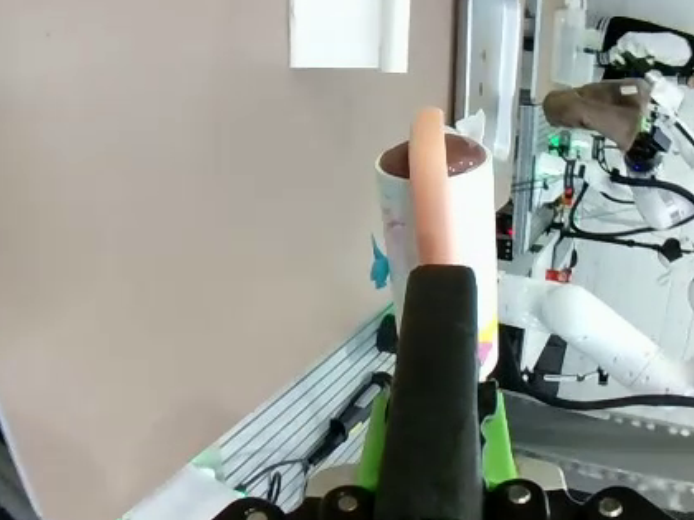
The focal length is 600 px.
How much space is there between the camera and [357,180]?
0.705 m

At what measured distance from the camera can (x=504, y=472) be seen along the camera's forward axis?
11.5 centimetres

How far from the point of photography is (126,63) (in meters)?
0.384

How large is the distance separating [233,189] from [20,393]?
25.0 centimetres

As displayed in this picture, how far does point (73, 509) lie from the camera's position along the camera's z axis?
40.6 cm

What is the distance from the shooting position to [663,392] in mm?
1044

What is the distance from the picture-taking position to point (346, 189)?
68.3cm

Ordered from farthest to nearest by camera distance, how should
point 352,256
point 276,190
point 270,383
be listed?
point 352,256
point 270,383
point 276,190

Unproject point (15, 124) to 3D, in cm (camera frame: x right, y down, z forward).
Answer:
(-20.2, -8.0, 32.1)

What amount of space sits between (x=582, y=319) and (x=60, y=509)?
0.973 metres

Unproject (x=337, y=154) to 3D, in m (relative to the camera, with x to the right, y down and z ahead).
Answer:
(-0.011, -0.116, 0.655)

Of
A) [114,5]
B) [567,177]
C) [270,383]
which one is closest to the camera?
[114,5]

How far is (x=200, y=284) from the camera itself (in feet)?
1.645

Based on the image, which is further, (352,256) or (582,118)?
(582,118)

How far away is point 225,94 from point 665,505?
387.1 centimetres

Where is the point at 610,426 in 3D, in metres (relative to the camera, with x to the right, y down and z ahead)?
(1.908, 1.241, 3.993)

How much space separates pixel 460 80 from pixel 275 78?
1.491 ft

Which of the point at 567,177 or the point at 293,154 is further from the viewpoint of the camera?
the point at 567,177

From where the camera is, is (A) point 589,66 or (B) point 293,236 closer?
(B) point 293,236

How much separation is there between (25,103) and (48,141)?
0.030 m

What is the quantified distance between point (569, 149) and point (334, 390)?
1849mm

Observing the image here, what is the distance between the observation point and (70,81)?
348 mm

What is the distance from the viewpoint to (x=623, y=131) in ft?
3.301
